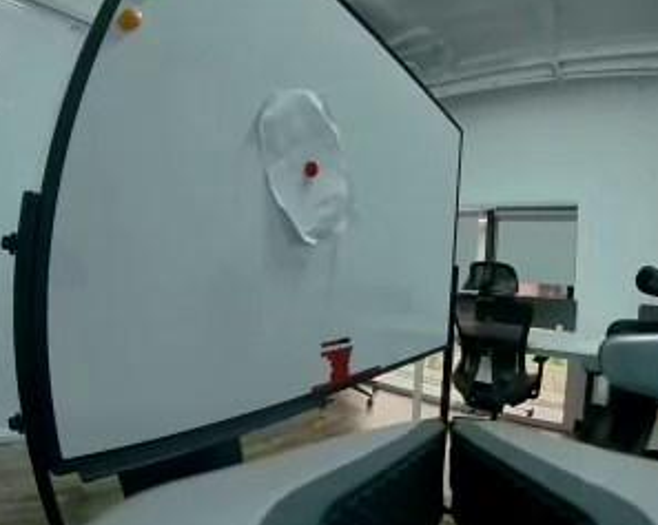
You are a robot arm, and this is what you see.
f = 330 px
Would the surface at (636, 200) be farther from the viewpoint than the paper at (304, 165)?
yep

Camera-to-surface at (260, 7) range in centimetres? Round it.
approx. 54 cm

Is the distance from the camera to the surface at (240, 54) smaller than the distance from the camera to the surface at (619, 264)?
yep

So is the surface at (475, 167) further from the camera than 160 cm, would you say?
yep

